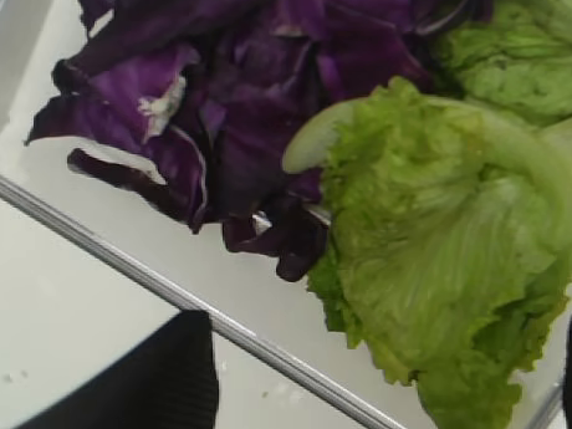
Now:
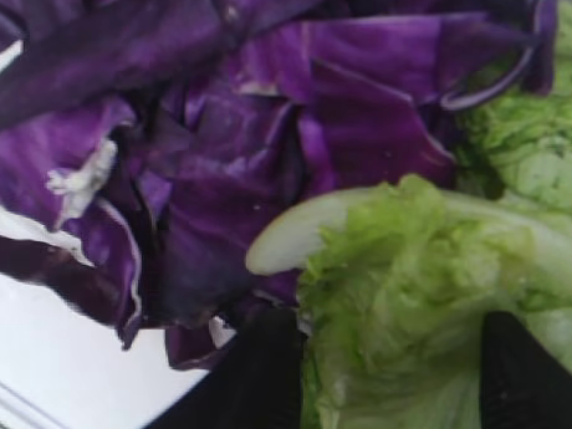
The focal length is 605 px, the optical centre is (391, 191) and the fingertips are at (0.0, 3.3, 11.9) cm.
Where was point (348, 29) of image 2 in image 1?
out of view
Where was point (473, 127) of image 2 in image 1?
[442, 55]
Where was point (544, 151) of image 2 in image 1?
[491, 65]
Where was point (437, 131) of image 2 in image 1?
[415, 53]
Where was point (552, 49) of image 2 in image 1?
out of view
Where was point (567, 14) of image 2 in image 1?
out of view
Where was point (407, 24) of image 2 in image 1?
out of view
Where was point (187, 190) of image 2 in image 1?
[237, 111]
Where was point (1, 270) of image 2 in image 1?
[102, 179]
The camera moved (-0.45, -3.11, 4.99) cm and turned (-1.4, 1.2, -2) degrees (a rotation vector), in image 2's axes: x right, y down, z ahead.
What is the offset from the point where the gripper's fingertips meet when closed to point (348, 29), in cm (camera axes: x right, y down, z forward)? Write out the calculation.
Match in image 1: out of view, so can't triangulate
Depth by eye: about 11.6 cm
Right of the camera = (x - centre x) * depth / focal length = (348 - 391) * 11.6 / 605 = -0.8 cm
Down from the camera = (y - centre y) * depth / focal length = (29 - 191) * 11.6 / 605 = -3.1 cm
From the fingertips = (right, down, depth) - fingertips = (-0.8, -3.1, 11.6) - (0.0, 3.3, 11.9) = (-0.8, -6.4, -0.3) cm
Between the fingers? no
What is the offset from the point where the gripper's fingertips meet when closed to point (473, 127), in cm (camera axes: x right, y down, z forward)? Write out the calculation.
Match in image 1: (442, 55)
Lens distortion: small
Corrected for the turn = (442, 55) rotated by (1.4, -1.2, 2) degrees = (435, 41)
Disparity in y = 41 - 127 = -86 px
Pixels from centre = 41 - 191 = -150 px
Depth = (focal length * move down - pixels from centre * move ahead) / disparity = (605 * (-3.11) - (-150) * 4.99) / (-86) = (-1881.55 - (-748.5)) / (-86) = -1133.05 / (-86) = 13.2 cm
Right of the camera = (x - centre x) * depth / focal length = (473 - 391) * 13.2 / 605 = 1.8 cm
Down from the camera = (y - centre y) * depth / focal length = (127 - 191) * 13.2 / 605 = -1.4 cm
From the fingertips = (right, down, depth) - fingertips = (1.8, -1.4, 13.2) - (0.0, 3.3, 11.9) = (1.8, -4.7, 1.3) cm
Between the fingers? no
